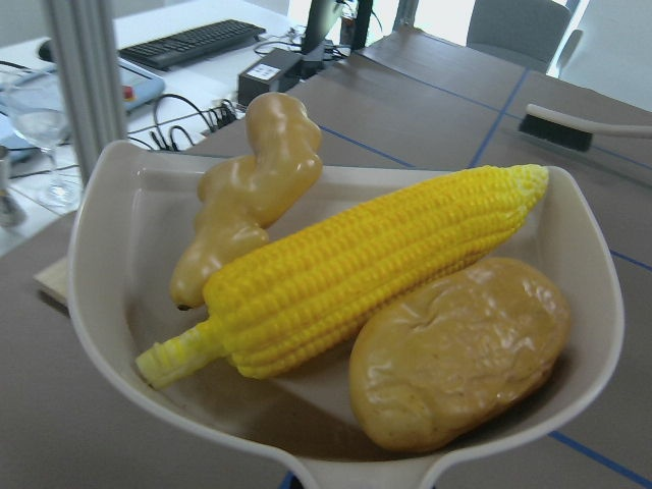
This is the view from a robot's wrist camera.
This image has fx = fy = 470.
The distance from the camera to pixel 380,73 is 115.1 cm.
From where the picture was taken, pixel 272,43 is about 144.0 cm away.
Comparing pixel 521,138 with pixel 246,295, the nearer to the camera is pixel 246,295.
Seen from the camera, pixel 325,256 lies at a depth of 19.3 cm.
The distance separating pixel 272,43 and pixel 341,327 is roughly 140.5 cm.
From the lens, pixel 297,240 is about 19.6 cm away.
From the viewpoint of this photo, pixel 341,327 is 20.9 cm away.
